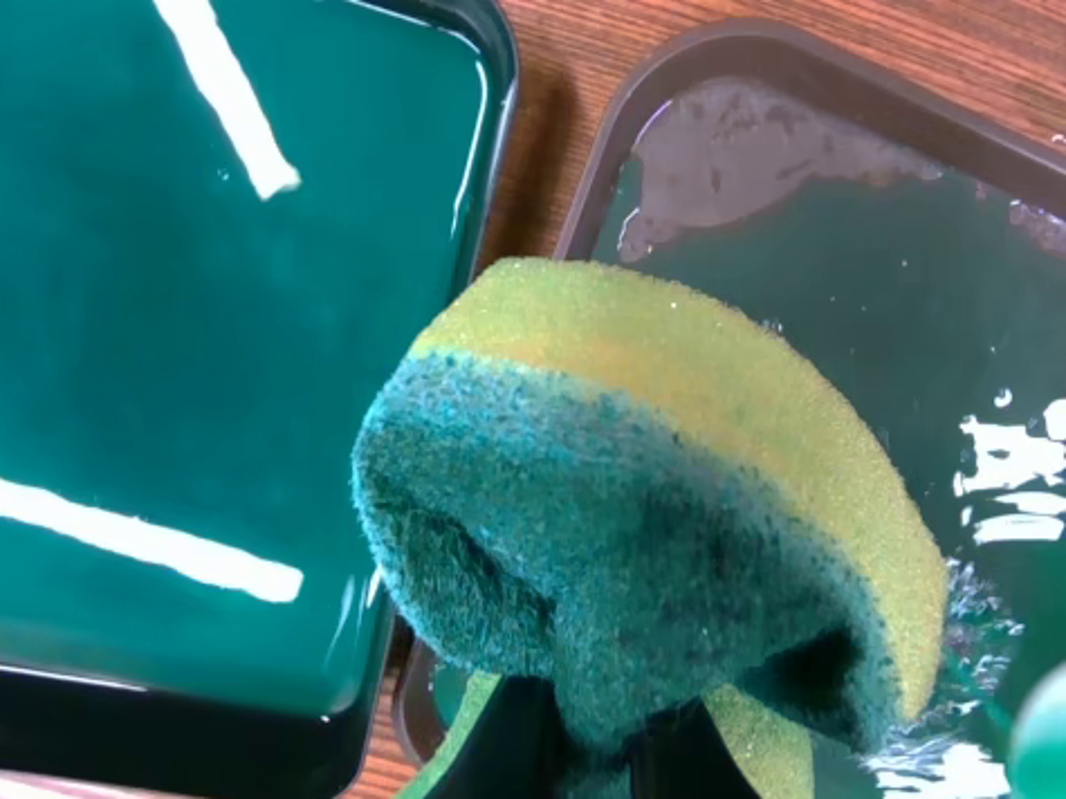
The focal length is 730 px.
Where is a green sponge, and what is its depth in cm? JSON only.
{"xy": [651, 539], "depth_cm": 6.9}
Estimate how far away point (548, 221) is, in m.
0.239
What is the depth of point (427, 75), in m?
0.221
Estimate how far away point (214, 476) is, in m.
0.252
